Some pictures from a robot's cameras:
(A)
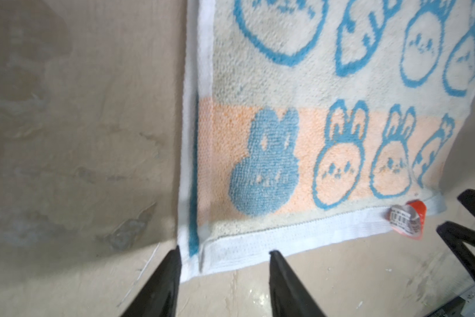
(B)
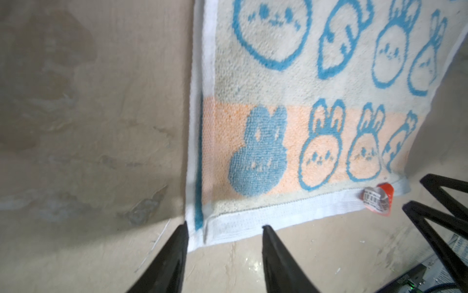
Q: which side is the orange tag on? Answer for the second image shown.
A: Right
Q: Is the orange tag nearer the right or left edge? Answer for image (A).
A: Right
